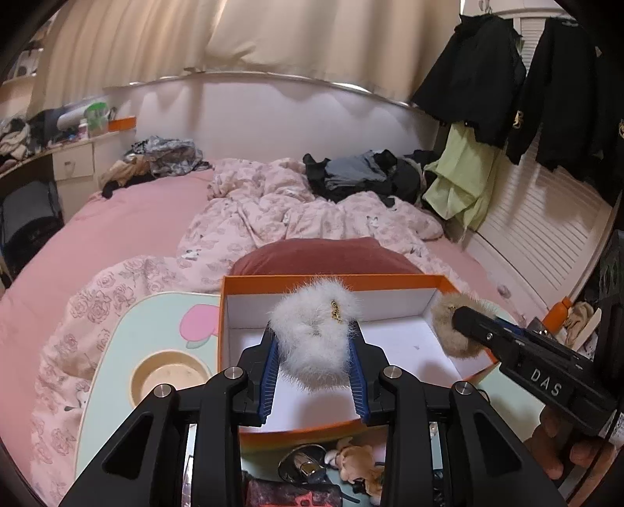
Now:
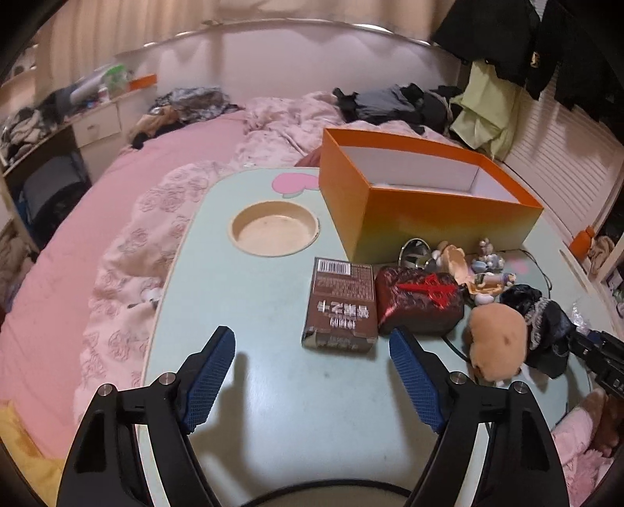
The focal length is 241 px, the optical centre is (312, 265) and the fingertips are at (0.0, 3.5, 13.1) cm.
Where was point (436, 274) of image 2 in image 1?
[313, 492]
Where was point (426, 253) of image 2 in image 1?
[317, 456]
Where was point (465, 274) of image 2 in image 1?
[365, 470]
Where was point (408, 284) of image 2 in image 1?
[274, 505]
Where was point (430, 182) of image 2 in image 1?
[369, 315]
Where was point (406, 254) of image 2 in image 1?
[289, 462]
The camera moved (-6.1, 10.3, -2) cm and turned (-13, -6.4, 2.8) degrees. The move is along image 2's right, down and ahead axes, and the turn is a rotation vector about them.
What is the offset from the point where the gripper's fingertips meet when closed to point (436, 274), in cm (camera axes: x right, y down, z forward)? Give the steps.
Same point in image 1: (313, 492)
Lens distortion: too large to triangulate
Depth ≈ 14.3 cm
Right of the camera ≈ 8.1 cm
Down from the camera ≈ 0.6 cm
Offset = (right, down, depth) - fingertips = (8.1, 0.6, 14.3) - (0.0, 3.5, 13.1) = (8.1, -2.9, 1.2) cm
If I closed now, would that point be between the fingertips? no
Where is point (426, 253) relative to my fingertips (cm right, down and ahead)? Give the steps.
Same point in image 1: (317, 456)
Lens distortion: too large to triangulate
Depth ≈ 16.4 cm
Right of the camera ≈ 8.4 cm
Down from the camera ≈ -0.9 cm
Offset = (right, down, depth) - fingertips = (8.4, -0.9, 16.4) - (0.0, 3.5, 13.1) = (8.4, -4.4, 3.3) cm
If I closed now, would that point be between the fingertips? no
